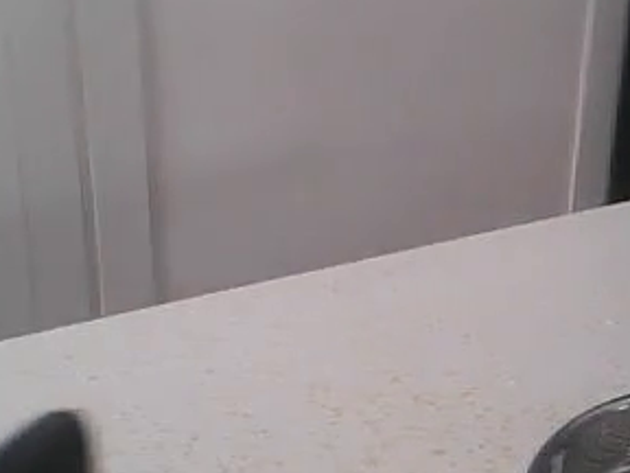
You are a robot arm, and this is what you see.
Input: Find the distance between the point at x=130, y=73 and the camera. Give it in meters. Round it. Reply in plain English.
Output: The distance between the lens and the point at x=130, y=73 is 1.06 m.
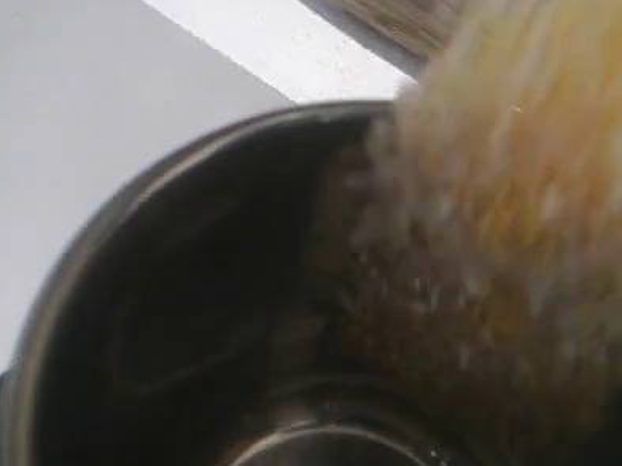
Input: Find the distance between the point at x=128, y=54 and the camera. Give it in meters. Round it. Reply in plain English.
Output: The distance between the lens and the point at x=128, y=54 is 0.90 m.
